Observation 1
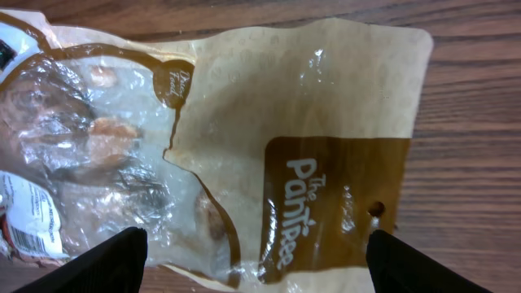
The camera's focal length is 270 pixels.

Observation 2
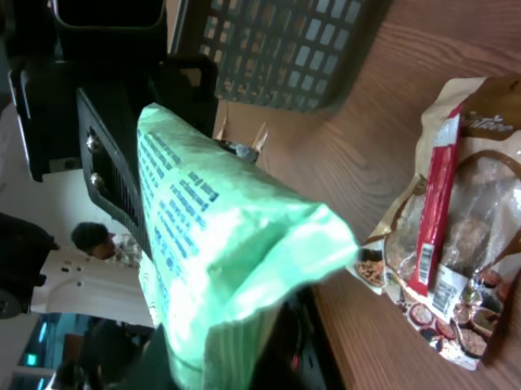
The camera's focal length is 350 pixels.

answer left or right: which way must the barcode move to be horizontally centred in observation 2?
left

